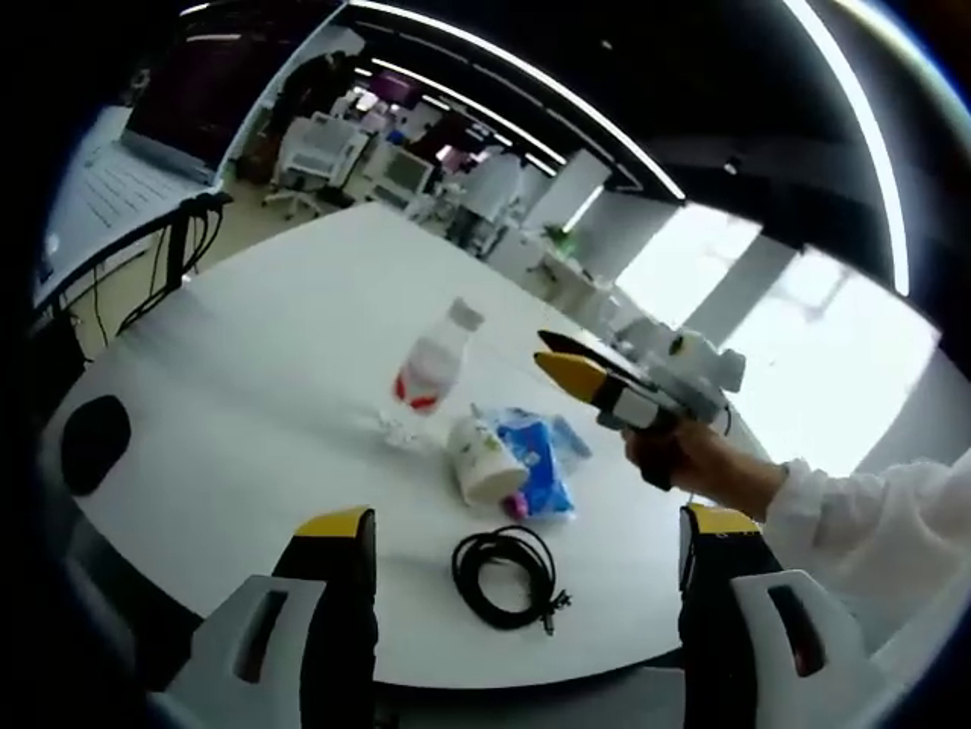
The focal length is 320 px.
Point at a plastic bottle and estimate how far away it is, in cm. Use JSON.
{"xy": [427, 378], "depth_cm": 27.8}
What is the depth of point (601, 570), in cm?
36.2
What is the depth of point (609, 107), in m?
2.961
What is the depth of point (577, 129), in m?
4.009
